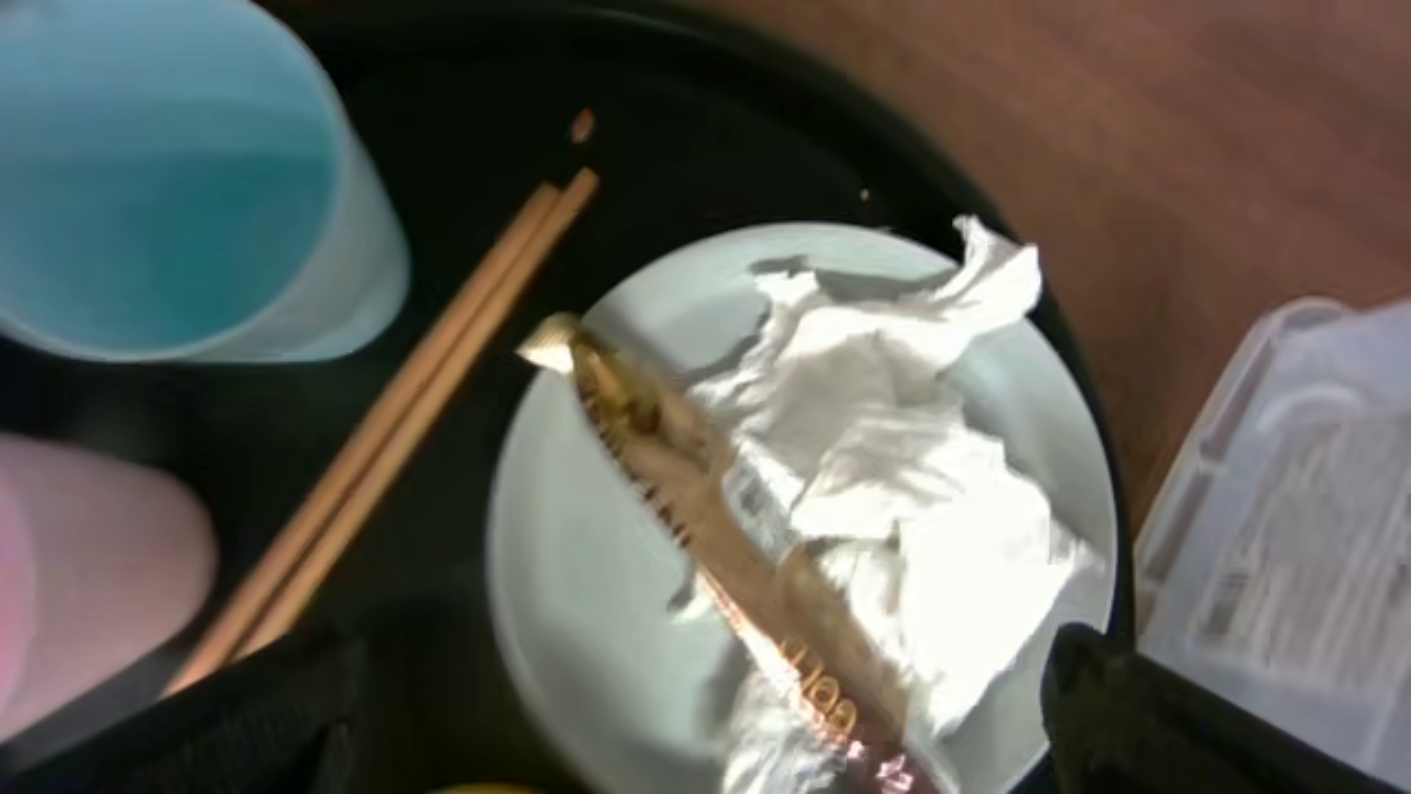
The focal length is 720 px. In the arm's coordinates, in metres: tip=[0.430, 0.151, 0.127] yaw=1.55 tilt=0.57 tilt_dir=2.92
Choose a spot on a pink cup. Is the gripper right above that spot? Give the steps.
Pink cup: at (80, 596)
Going straight down, the gripper lands at: (645, 562)
Error right in the image ~ -0.117 m
Error up in the image ~ 0.001 m
Image right, in the arm's axes = (cos(yaw), sin(yaw)) = (cos(1.55), sin(1.55)) = (0.021, 1.000)
Image up, in the arm's axes = (-sin(yaw), cos(yaw)) = (-1.000, 0.021)
Move = error right * image right + error up * image up = -0.117 * (0.021, 1.000) + 0.001 * (-1.000, 0.021) = (-0.003, -0.117) m
Goal = tip + move = (0.430, 0.151) + (-0.003, -0.117) = (0.427, 0.034) m
Length of the move = sqrt((-0.003)**2 + (-0.117)**2) = 0.117 m
Lined up (within 0.02 m)? 0.117 >= 0.02, so no
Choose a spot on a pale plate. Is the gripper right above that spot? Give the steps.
Pale plate: at (561, 596)
Going straight down, the gripper lands at: (645, 562)
Error right in the image ~ -0.026 m
Error up in the image ~ -0.010 m
Image right, in the arm's axes = (cos(yaw), sin(yaw)) = (cos(1.55), sin(1.55)) = (0.021, 1.000)
Image up, in the arm's axes = (-sin(yaw), cos(yaw)) = (-1.000, 0.021)
Move = error right * image right + error up * image up = -0.026 * (0.021, 1.000) + (-0.010) * (-1.000, 0.021) = (0.009, -0.026) m
Goal = tip + move = (0.430, 0.151) + (0.009, -0.026) = (0.439, 0.125) m
Length of the move = sqrt(0.009**2 + (-0.026)**2) = 0.028 m
Lined up (within 0.02 m)? 0.028 >= 0.02, so no
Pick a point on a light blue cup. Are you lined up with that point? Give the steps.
Light blue cup: at (153, 179)
Going straight down, the gripper lands at: (645, 562)
Error right in the image ~ -0.122 m
Error up in the image ~ 0.095 m
Image right, in the arm's axes = (cos(yaw), sin(yaw)) = (cos(1.55), sin(1.55)) = (0.021, 1.000)
Image up, in the arm's axes = (-sin(yaw), cos(yaw)) = (-1.000, 0.021)
Move = error right * image right + error up * image up = -0.122 * (0.021, 1.000) + 0.095 * (-1.000, 0.021) = (-0.098, -0.120) m
Goal = tip + move = (0.430, 0.151) + (-0.098, -0.120) = (0.332, 0.031) m
Length of the move = sqrt((-0.098)**2 + (-0.120)**2) = 0.155 m
Lined up (within 0.02 m)? 0.155 >= 0.02, so no
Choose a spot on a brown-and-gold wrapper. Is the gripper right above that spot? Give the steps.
Brown-and-gold wrapper: at (717, 561)
Going straight down, the gripper lands at: (645, 562)
Error right in the image ~ 0.018 m
Error up in the image ~ 0.004 m
Image right, in the arm's axes = (cos(yaw), sin(yaw)) = (cos(1.55), sin(1.55)) = (0.021, 1.000)
Image up, in the arm's axes = (-sin(yaw), cos(yaw)) = (-1.000, 0.021)
Move = error right * image right + error up * image up = 0.018 * (0.021, 1.000) + 0.004 * (-1.000, 0.021) = (-0.004, 0.018) m
Goal = tip + move = (0.430, 0.151) + (-0.004, 0.018) = (0.426, 0.169) m
Length of the move = sqrt((-0.004)**2 + 0.018**2) = 0.018 m
Lined up (within 0.02 m)? 0.018 < 0.02, so yes
